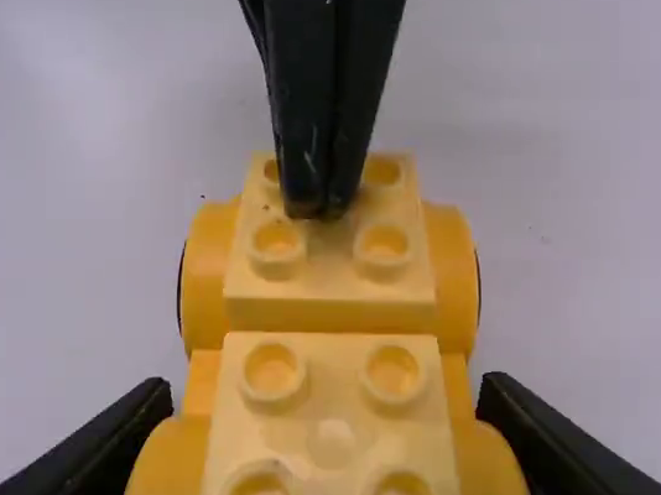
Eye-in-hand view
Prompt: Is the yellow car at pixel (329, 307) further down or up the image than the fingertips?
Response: Up

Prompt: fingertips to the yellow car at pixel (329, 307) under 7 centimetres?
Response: Yes

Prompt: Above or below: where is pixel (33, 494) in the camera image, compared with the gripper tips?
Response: Below

